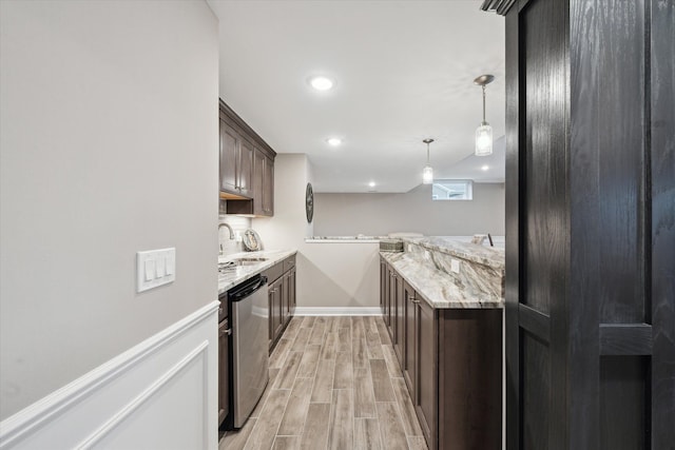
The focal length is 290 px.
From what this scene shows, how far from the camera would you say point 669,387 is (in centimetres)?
79

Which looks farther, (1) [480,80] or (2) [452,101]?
(2) [452,101]

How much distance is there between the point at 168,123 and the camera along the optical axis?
104 centimetres

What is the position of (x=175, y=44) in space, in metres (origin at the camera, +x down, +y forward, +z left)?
(-0.68, 1.09, 0.61)

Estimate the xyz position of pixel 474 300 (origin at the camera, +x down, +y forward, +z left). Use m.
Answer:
(0.37, 1.42, -0.67)

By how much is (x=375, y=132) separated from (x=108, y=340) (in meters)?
3.02

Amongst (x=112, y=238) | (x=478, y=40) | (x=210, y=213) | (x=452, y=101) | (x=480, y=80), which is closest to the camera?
(x=112, y=238)

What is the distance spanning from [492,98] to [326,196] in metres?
6.90

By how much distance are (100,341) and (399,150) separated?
387 centimetres

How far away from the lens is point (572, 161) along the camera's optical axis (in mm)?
793

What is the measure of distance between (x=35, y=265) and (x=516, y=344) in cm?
141

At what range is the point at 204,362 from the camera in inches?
51.4

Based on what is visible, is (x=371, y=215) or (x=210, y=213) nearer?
(x=210, y=213)

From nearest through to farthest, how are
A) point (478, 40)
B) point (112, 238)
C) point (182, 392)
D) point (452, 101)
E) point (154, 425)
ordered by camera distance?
point (112, 238)
point (154, 425)
point (182, 392)
point (478, 40)
point (452, 101)

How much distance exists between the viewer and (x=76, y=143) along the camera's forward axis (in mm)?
681

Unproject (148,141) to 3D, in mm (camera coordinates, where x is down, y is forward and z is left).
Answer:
(-270, 935, 613)

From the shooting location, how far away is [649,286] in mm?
794

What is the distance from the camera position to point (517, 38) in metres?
1.06

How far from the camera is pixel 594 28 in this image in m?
0.79

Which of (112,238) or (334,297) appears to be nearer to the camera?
(112,238)

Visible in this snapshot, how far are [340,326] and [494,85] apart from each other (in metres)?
3.06

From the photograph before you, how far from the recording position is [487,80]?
6.74 feet

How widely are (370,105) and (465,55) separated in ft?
2.92
